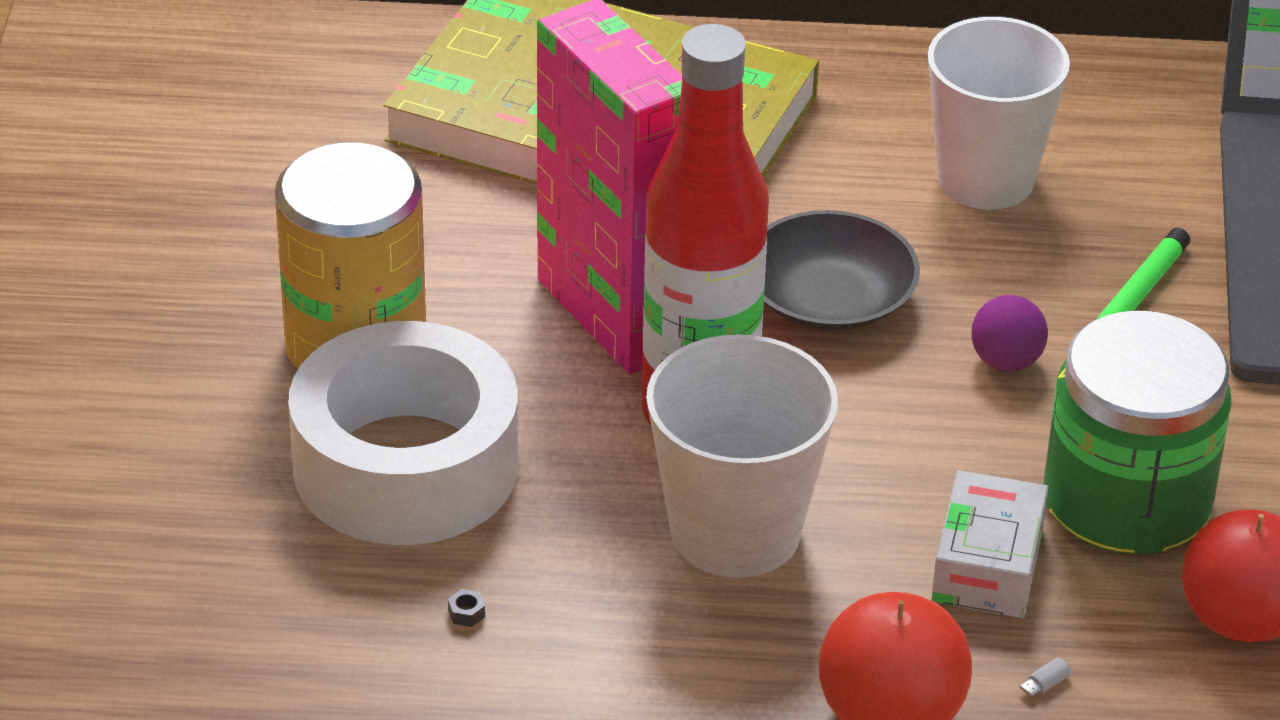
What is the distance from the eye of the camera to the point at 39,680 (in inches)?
65.01

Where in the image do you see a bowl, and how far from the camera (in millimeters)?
(837, 269), 1881 millimeters

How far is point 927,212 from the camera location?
192.6 centimetres

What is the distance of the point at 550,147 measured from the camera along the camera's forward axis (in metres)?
1.80

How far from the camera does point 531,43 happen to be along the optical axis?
78.48 inches

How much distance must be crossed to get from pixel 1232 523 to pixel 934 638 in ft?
0.55

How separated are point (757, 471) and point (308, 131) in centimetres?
44.3

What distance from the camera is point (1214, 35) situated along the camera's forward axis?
2.33m

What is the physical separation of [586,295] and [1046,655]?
323 millimetres

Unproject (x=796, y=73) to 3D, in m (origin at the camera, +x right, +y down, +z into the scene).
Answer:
(0.088, -0.162, 1.976)

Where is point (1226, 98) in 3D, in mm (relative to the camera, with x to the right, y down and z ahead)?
(332, -148, 1978)

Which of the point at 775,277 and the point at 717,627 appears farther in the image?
the point at 775,277

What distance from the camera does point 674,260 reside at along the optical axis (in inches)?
67.21

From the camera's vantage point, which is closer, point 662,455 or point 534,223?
point 662,455

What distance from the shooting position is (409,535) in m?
1.72

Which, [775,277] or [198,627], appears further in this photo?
[775,277]

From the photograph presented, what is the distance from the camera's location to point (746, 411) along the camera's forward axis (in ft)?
5.67

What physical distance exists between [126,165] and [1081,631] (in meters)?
0.61

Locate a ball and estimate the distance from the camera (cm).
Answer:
[1009, 333], 180.1 cm
